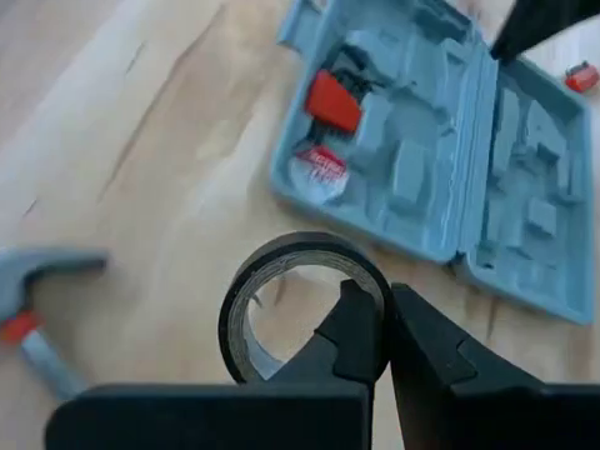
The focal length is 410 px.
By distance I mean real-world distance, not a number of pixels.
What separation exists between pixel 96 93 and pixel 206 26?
0.074 m

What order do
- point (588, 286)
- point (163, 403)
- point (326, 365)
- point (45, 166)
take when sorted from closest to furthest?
point (163, 403)
point (326, 365)
point (45, 166)
point (588, 286)

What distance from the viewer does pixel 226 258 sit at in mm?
209

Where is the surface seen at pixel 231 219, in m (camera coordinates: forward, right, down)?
(0.215, -0.035, -0.003)

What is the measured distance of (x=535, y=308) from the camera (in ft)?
0.870

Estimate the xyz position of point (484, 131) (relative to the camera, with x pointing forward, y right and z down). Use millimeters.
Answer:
(278, 132, -67)

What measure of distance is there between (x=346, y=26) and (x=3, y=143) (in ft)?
0.691

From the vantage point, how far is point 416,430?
69 mm

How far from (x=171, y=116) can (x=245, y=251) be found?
0.080m

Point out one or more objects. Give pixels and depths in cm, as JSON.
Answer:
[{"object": "black tape roll", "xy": [296, 306], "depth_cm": 21.6}]

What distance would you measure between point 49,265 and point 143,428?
161 mm

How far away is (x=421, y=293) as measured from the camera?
0.247m

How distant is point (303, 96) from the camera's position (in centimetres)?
23.1

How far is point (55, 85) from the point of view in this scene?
0.663 feet

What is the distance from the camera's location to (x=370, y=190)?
248 millimetres

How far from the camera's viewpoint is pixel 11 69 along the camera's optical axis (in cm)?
19.7

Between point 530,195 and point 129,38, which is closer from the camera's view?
point 129,38

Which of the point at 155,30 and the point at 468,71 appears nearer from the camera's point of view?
the point at 155,30
